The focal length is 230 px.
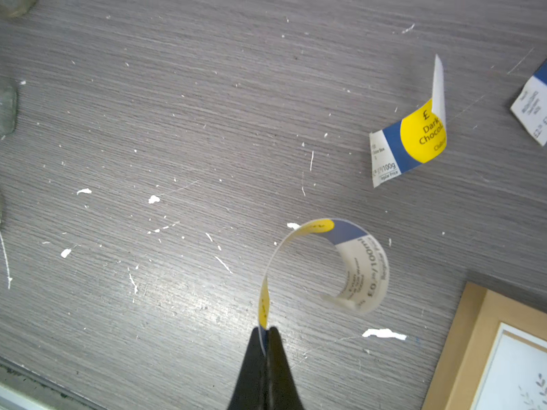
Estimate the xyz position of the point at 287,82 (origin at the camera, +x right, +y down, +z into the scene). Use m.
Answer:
(0.012, -0.102, 0.207)

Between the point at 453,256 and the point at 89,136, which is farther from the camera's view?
the point at 89,136

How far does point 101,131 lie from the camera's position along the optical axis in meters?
0.223

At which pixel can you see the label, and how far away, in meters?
(342, 262), 0.194 meters

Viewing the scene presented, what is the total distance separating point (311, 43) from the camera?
0.206 m

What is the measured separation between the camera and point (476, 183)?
0.186 meters

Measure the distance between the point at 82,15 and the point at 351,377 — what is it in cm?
41.1

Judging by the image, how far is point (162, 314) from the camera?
0.680 feet

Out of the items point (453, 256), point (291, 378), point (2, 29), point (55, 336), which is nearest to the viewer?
point (291, 378)

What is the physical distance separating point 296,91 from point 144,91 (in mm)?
146

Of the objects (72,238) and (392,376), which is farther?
(72,238)

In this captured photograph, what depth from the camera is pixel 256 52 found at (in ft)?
0.692

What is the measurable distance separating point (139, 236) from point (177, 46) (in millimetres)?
174

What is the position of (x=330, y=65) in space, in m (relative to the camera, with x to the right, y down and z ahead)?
(0.049, -0.114, 0.203)

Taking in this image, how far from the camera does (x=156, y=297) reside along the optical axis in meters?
0.209

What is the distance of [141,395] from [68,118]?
261mm

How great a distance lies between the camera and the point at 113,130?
0.728ft

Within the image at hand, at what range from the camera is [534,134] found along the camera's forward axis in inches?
7.21
